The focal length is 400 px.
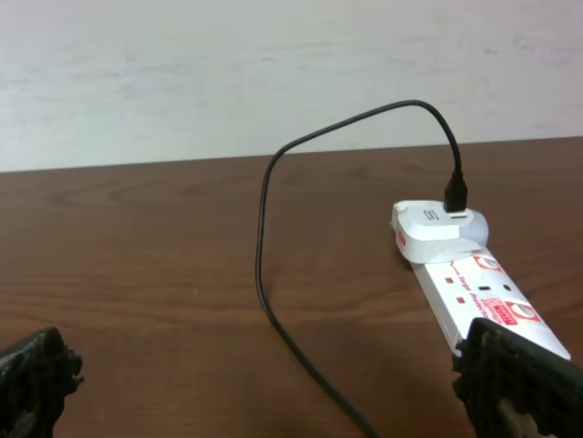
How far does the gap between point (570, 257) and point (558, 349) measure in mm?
151

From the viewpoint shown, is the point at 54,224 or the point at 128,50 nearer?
the point at 54,224

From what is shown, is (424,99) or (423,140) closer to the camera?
(424,99)

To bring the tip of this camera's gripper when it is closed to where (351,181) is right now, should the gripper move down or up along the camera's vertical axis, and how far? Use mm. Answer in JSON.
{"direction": "up", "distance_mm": 82}

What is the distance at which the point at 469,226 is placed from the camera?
0.33 metres

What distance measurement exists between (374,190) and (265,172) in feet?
0.51

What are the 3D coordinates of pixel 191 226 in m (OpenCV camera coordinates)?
(-0.116, 0.009, 0.444)

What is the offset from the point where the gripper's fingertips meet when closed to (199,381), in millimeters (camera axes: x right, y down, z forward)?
(-57, 81, 180)

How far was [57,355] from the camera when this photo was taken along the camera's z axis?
0.264 ft

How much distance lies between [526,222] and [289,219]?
24.6 cm

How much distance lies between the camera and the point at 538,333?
273mm

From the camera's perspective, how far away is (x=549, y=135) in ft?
2.03

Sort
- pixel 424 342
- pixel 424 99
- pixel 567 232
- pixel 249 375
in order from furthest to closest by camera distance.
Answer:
pixel 424 99 > pixel 567 232 > pixel 424 342 > pixel 249 375

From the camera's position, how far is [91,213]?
1.583 feet

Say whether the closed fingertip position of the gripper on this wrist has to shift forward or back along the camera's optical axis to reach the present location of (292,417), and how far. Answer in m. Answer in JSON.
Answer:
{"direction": "forward", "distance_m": 0.156}

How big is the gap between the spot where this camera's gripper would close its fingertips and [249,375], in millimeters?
200

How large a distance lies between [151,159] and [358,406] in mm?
489

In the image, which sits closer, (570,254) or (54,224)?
(570,254)

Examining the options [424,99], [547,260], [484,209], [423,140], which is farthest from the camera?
[423,140]

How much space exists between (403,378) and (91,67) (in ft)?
1.80

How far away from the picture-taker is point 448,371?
0.28 meters

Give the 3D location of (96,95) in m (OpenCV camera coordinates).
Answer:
(-0.287, -0.181, 0.552)

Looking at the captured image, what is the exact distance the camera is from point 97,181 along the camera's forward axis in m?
0.56

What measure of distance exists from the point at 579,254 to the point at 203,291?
13.57 inches

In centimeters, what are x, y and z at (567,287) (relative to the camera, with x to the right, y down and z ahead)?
(22.8, 5.7, 34.7)

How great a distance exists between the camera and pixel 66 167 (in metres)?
0.61

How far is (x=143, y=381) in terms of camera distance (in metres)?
0.28
